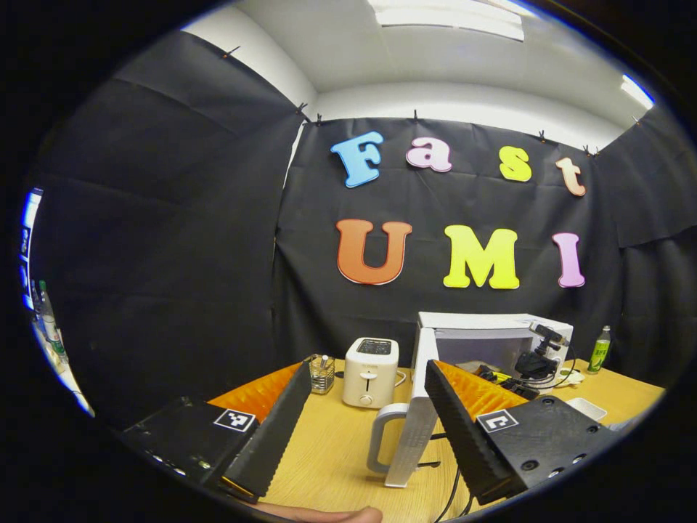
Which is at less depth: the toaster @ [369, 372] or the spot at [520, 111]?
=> toaster @ [369, 372]
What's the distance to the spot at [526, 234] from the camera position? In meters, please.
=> 0.770
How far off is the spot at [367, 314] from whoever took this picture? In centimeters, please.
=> 84.1
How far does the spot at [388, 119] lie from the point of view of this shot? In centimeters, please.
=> 99.9
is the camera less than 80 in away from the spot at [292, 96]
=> Yes
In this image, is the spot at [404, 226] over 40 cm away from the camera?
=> Yes
